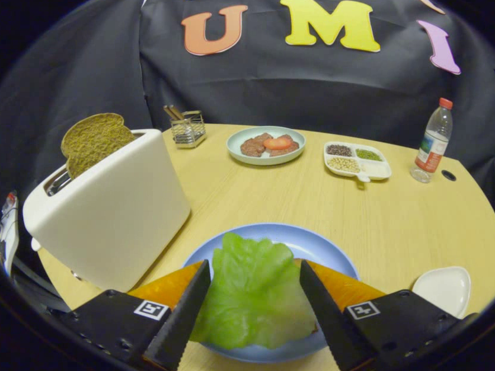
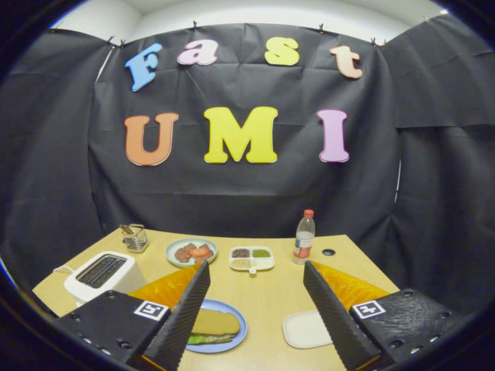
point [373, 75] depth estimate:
30 in
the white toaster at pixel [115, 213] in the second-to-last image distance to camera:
6 in
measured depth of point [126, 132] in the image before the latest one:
8 in
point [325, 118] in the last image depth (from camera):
33 in
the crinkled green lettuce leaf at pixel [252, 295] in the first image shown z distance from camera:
5 in
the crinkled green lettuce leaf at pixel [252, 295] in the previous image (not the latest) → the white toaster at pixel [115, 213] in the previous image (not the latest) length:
6 in
